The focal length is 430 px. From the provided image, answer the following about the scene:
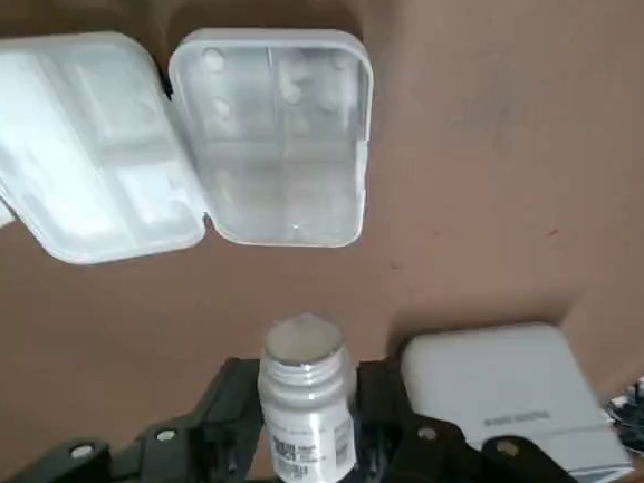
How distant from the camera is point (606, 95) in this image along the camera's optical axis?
0.195 meters

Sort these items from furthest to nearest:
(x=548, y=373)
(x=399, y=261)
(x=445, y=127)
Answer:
(x=548, y=373)
(x=399, y=261)
(x=445, y=127)

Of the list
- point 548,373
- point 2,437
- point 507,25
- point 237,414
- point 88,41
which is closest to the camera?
point 237,414

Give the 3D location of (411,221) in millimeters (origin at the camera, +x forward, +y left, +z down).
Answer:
(254, -53, -12)

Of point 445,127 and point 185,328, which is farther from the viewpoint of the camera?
point 185,328

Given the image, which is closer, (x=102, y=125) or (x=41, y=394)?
(x=102, y=125)

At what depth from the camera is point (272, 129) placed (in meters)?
0.180

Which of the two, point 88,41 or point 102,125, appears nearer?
point 88,41

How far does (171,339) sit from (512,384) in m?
0.267

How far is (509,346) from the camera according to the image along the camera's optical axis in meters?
0.346

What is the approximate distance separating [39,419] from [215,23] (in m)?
0.457

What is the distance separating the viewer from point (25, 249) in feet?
0.812

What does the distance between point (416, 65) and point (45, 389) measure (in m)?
0.413

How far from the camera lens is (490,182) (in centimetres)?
23.3

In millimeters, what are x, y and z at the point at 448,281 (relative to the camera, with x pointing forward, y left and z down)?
(307, -91, 29)

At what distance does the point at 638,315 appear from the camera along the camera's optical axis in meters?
0.373

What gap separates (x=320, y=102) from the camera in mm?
169

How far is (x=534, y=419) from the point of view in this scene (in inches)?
12.03

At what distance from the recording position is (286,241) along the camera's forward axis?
0.749 feet

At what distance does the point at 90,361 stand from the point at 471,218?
12.50 inches

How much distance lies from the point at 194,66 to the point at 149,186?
0.067m

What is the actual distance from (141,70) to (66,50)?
0.075ft

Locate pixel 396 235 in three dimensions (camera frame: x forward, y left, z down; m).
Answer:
(0.263, -0.046, -0.003)
